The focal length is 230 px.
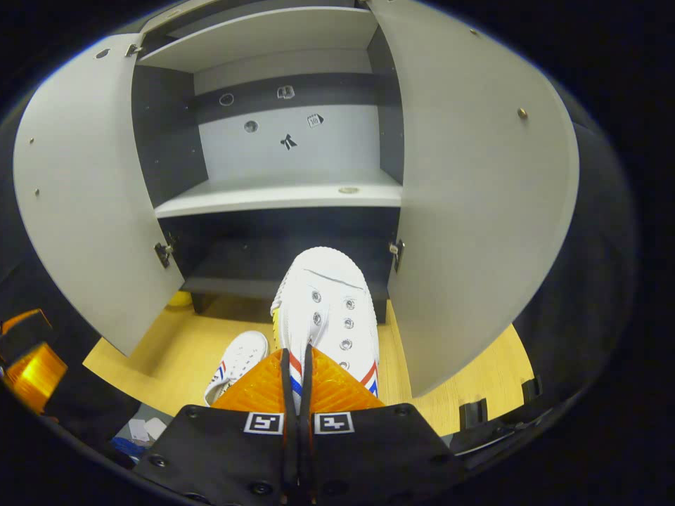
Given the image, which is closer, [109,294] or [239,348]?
[109,294]

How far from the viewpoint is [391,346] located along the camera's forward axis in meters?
0.426

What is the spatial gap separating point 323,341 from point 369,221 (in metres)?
0.490

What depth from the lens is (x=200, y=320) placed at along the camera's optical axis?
0.436m

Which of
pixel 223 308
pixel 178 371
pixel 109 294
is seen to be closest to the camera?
pixel 109 294

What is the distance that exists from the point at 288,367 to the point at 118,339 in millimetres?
331

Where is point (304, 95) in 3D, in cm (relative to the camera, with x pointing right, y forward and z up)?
(-5.9, 43.0, 46.0)

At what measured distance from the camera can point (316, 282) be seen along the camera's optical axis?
16.4 centimetres

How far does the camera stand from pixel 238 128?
469 mm

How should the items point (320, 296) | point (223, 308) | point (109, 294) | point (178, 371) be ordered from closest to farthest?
point (320, 296), point (109, 294), point (178, 371), point (223, 308)

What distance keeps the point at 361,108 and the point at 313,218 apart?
0.370m

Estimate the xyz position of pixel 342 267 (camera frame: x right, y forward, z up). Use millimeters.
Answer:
(4, 179, -13)

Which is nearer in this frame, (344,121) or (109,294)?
(109,294)

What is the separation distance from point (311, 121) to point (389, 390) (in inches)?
27.63

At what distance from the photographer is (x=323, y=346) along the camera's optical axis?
5.54 inches

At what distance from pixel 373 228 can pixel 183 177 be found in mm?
522

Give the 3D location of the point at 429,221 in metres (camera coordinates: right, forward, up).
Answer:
(0.111, 0.246, 0.042)

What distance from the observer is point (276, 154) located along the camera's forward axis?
526 mm

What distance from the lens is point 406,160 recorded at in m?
0.283

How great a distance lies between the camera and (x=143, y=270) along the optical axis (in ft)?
0.918

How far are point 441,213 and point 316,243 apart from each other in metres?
0.388

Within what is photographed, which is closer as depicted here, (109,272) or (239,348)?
(109,272)

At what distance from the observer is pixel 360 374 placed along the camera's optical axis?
5.10 inches
